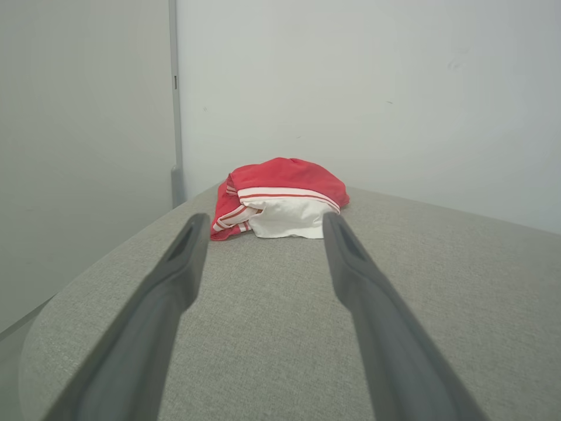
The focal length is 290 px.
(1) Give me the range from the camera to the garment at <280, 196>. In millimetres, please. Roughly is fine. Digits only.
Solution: 374
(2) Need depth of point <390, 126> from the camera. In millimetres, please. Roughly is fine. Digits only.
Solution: 673
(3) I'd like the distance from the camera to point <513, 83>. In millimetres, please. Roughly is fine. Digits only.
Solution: 558
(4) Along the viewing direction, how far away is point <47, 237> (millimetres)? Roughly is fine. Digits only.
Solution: 584
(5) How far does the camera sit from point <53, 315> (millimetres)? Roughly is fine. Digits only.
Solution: 285
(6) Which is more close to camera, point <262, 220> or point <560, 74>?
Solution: point <262, 220>
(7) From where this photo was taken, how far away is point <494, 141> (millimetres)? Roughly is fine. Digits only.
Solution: 609
